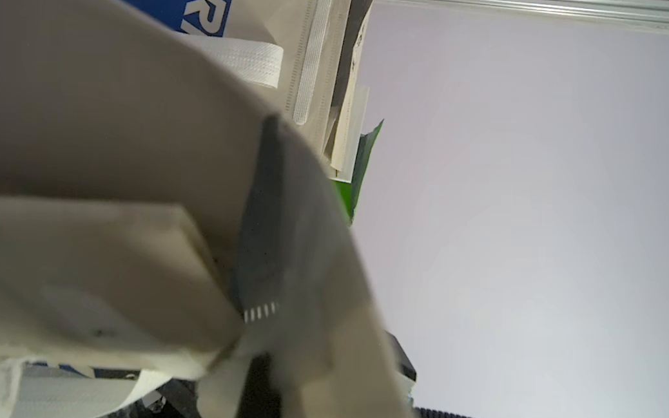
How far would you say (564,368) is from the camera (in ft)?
2.54

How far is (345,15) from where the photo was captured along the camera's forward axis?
0.29 meters

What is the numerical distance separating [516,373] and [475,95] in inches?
16.72

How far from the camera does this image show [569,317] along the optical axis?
777 millimetres

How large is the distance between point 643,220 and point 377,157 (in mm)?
418

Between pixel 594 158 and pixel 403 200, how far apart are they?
0.32m

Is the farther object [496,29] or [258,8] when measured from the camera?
[496,29]

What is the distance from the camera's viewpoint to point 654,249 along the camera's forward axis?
2.560 feet

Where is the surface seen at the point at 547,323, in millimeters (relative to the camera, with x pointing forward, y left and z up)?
(777, -322, -157)

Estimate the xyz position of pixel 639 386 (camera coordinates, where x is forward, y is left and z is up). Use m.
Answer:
(0.771, -0.438, -0.233)

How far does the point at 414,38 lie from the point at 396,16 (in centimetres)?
5.3

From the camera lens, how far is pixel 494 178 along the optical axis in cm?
79.1

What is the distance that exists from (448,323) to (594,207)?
0.963 feet

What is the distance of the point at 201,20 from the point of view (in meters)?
0.28

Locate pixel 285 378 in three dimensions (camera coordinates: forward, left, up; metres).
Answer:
(0.087, 0.010, -0.029)

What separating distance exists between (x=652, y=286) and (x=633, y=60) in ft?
1.13

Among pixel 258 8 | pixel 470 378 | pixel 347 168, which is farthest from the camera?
pixel 470 378

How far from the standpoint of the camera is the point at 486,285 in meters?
0.78

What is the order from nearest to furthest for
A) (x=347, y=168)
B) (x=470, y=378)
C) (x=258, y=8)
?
(x=258, y=8) < (x=347, y=168) < (x=470, y=378)

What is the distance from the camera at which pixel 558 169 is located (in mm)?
790

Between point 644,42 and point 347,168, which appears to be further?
point 644,42

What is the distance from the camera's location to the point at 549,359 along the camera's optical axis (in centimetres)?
77.5

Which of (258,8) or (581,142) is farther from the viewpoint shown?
(581,142)
